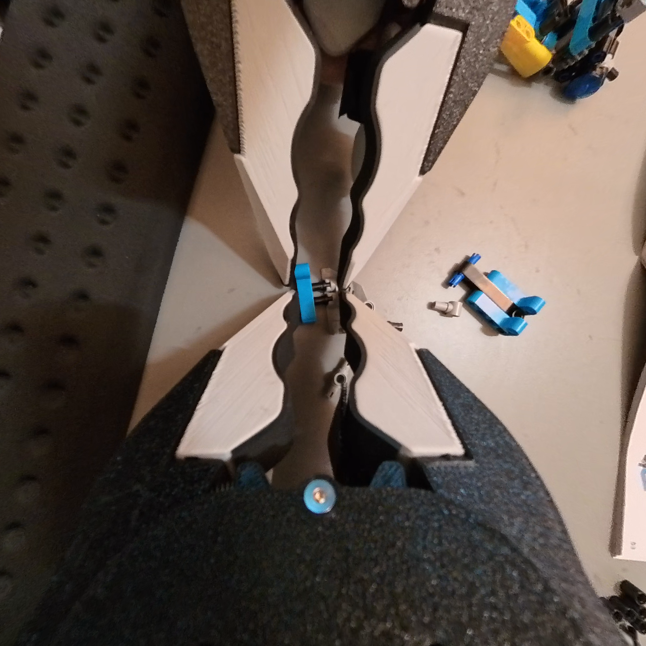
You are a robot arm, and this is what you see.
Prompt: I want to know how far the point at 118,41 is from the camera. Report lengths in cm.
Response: 13.1

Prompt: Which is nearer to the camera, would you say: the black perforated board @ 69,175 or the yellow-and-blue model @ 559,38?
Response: black perforated board

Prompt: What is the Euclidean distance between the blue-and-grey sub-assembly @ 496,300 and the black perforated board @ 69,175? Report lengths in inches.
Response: 9.0

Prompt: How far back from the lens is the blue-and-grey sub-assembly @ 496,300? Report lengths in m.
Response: 0.156

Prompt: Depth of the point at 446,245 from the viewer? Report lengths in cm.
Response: 16.2

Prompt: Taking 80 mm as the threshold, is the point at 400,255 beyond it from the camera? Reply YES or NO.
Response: YES

